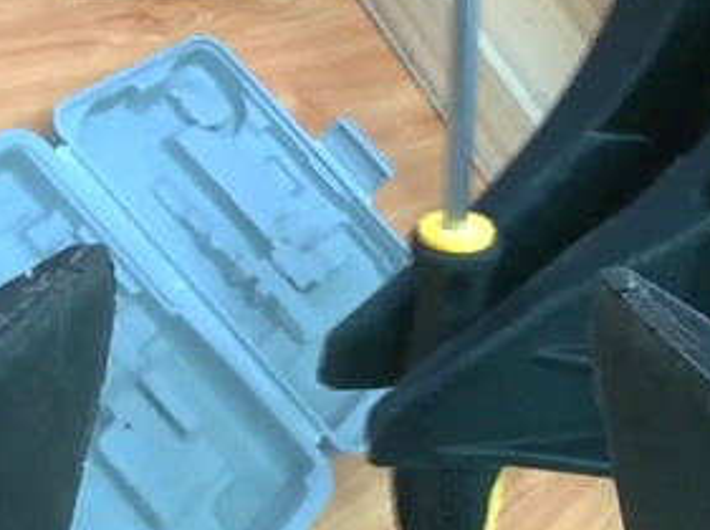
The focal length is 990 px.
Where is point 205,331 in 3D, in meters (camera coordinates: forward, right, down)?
(0.417, -0.062, 0.027)

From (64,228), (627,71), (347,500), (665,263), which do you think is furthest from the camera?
(347,500)

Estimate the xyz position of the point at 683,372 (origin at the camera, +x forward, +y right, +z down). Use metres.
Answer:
(0.110, 0.036, 0.012)

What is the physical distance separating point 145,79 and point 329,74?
147mm

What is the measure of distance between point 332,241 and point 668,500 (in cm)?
37.7

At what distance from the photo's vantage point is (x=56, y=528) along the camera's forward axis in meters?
0.132

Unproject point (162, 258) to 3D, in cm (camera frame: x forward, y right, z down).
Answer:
(42.1, -8.1, -0.3)

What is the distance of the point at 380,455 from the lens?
189mm

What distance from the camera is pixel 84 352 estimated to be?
0.141 metres

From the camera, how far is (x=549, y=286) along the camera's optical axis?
19.0 cm

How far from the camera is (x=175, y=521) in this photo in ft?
1.236

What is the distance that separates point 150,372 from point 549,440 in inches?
9.08

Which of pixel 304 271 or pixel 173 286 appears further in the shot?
pixel 304 271

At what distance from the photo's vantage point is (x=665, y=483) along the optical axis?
0.117 meters

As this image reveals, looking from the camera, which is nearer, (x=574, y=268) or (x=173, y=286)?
(x=574, y=268)

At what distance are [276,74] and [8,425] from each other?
46.0 cm

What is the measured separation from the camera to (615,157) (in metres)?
0.216

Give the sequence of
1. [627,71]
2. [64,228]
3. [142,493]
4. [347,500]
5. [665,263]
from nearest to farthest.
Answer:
[665,263], [627,71], [142,493], [64,228], [347,500]

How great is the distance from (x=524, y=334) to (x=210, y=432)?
0.245 metres

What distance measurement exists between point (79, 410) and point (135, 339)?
27.1 cm

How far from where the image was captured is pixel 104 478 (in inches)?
14.60

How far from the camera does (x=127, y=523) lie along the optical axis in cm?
37.0
